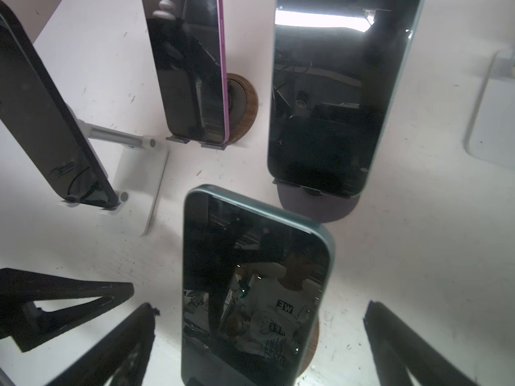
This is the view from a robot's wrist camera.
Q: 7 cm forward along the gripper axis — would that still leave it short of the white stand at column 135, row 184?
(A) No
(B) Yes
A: (B)
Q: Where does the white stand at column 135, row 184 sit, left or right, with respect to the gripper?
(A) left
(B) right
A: (A)
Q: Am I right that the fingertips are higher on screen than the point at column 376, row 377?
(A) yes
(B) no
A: (A)
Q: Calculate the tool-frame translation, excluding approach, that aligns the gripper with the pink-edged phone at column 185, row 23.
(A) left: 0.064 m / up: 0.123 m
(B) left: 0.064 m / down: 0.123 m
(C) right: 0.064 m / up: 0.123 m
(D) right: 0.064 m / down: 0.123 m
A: (A)
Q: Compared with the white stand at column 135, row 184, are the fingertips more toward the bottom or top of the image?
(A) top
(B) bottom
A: (B)
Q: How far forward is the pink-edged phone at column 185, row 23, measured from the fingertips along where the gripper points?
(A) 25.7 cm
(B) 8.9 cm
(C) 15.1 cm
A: (C)
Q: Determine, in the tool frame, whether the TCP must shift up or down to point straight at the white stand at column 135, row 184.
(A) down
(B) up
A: (A)
